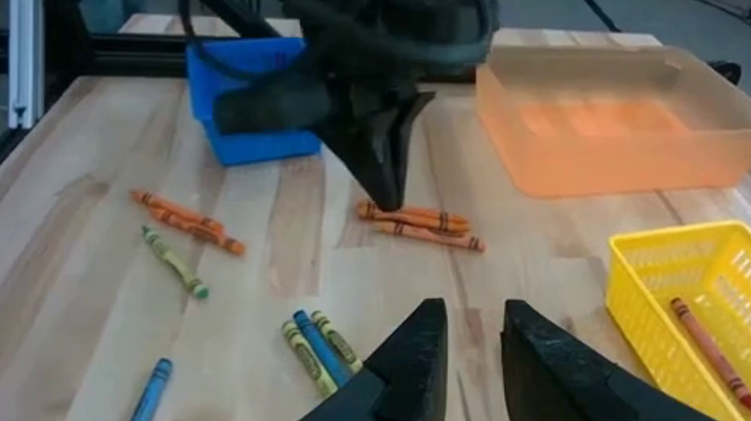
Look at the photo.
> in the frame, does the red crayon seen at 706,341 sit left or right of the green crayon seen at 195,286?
right
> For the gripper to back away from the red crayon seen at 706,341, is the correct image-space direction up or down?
up
